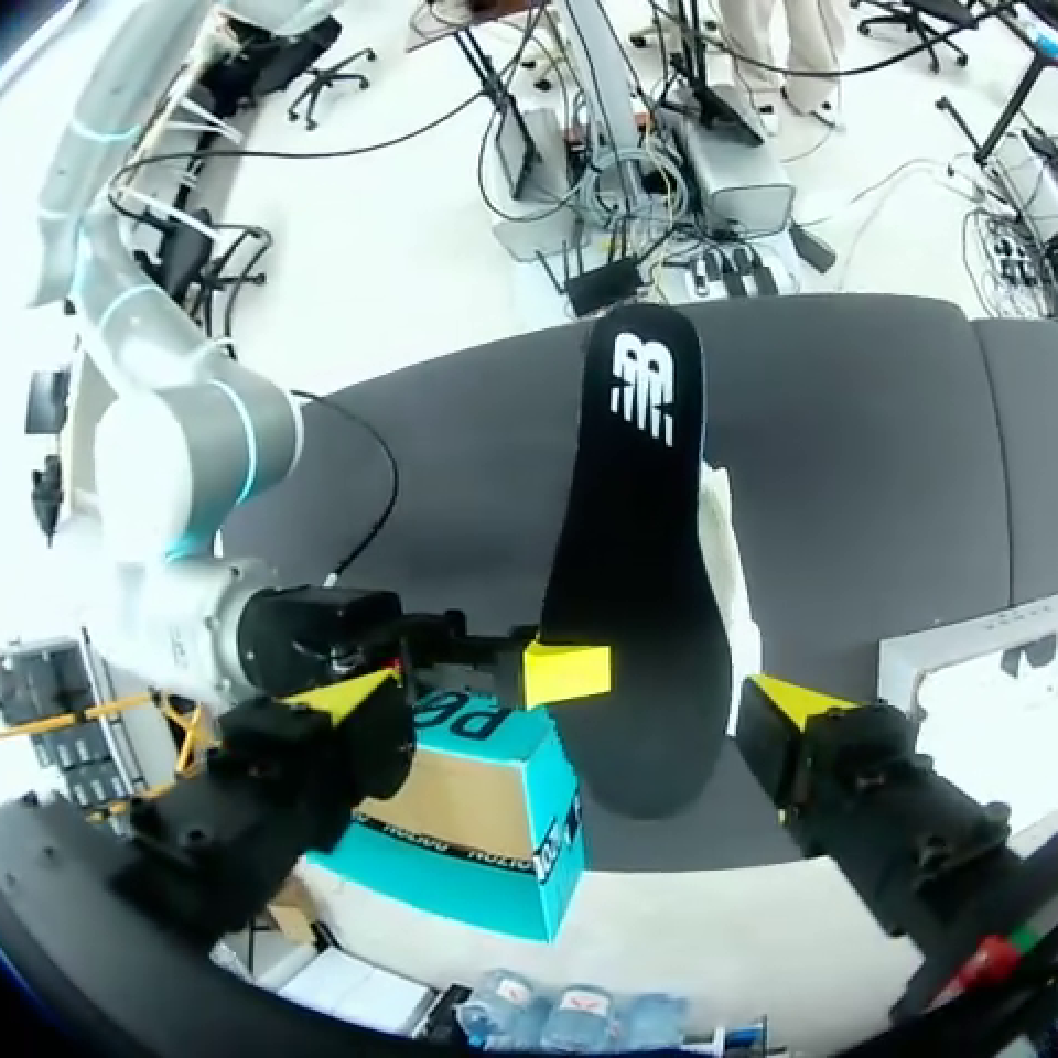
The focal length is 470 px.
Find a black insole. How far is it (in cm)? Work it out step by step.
Location: (629, 585)
Opposite edges: (552, 569), (702, 555)
Apparent size = sqrt((702 - 552)^2 + (569 - 555)^2) = 151 px
Actual size ≈ 6.6 cm
Distance from the camera = focal length * actual size / apparent size = 470 * 6.6 / 151 = 20.5 cm
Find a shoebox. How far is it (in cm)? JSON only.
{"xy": [477, 843], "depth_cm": 54.6}
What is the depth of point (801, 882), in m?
0.653
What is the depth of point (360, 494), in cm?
58.6
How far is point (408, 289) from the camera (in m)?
1.425
